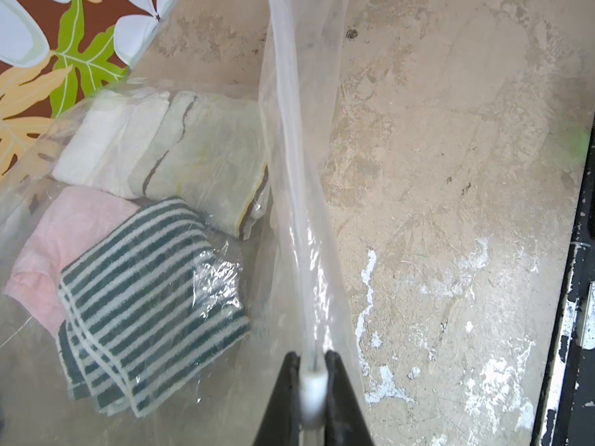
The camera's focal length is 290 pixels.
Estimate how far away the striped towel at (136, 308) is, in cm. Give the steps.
True size ≈ 18.3 cm
Opposite edges: (90, 249), (190, 378)
Apparent size = sqrt((190 - 90)^2 + (378 - 249)^2) = 163 px
Distance = focal length * true size / apparent size = 290 * 18.3 / 163 = 32.6 cm
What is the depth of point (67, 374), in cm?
33.1
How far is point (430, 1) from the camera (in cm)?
44.3
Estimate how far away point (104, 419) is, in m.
0.336
